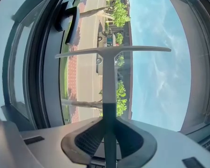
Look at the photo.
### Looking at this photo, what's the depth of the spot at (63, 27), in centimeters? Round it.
Around 15 centimeters.

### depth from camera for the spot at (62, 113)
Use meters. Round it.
Around 0.21 meters.

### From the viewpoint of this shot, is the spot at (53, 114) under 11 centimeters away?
No.

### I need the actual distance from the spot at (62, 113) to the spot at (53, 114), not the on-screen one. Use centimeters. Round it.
Around 4 centimeters.

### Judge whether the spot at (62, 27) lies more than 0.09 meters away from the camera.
Yes.

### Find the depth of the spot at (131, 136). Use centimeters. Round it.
Around 6 centimeters.

